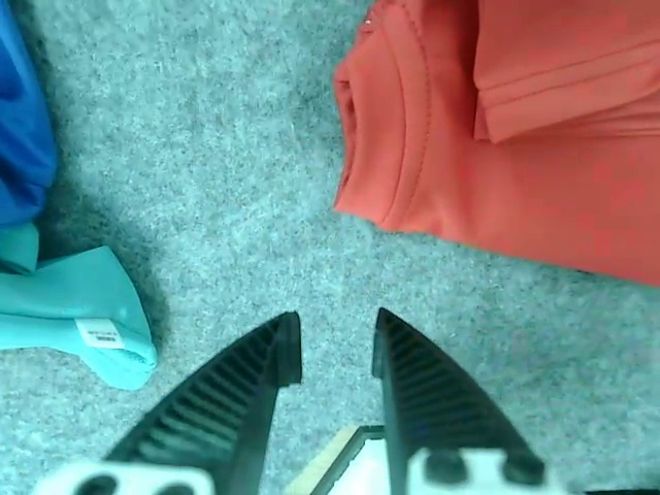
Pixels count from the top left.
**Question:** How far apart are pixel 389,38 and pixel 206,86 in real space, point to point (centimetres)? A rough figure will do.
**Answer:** ~7 cm.

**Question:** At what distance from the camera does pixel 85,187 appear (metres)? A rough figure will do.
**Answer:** ~0.18 m.

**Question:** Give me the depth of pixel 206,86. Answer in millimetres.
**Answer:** ~166 mm.

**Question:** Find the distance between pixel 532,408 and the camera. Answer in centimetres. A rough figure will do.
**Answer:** ~22 cm.

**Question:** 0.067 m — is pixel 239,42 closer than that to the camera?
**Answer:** No.

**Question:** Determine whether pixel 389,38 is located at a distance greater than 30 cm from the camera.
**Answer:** No.

